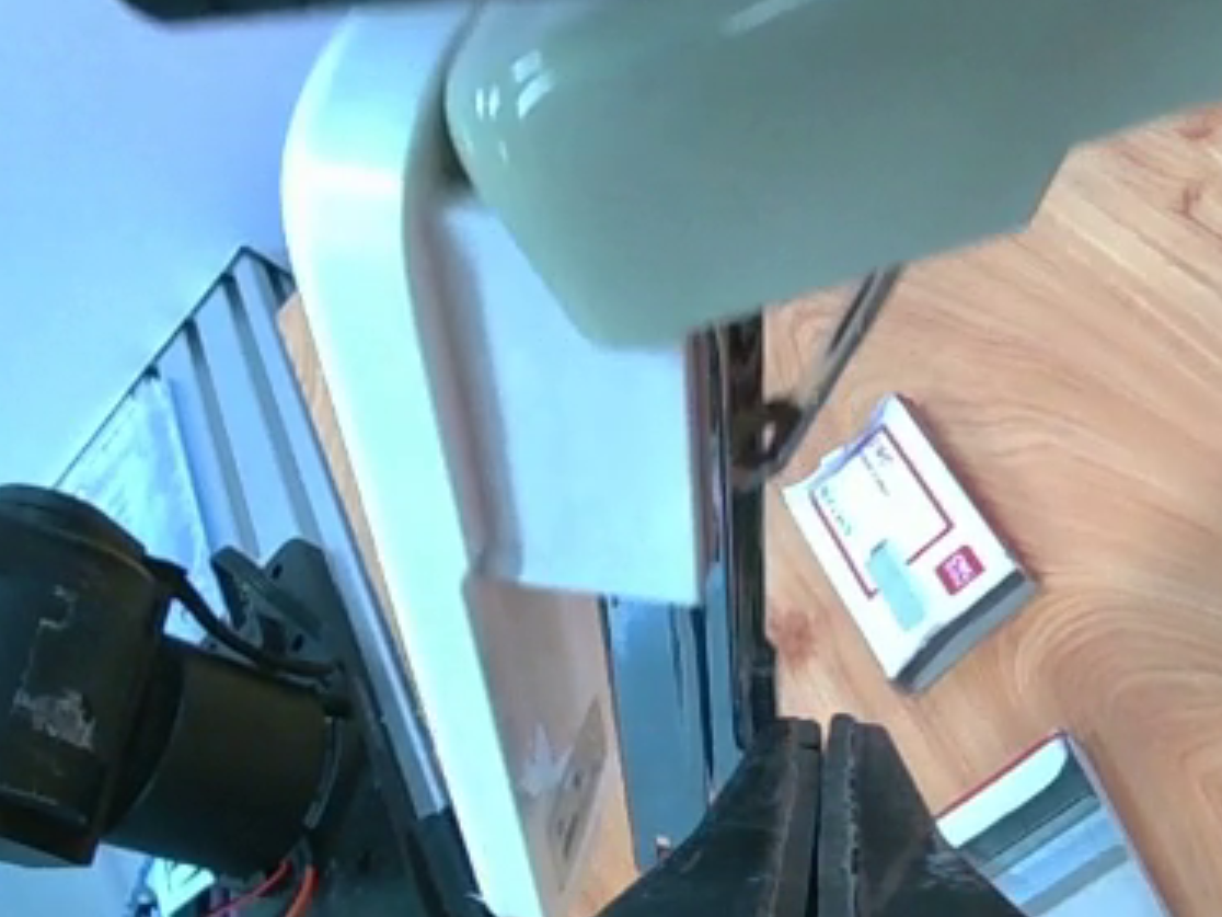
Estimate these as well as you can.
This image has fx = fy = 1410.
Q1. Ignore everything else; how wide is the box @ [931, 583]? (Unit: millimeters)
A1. 38

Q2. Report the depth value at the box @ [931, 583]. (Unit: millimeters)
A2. 320

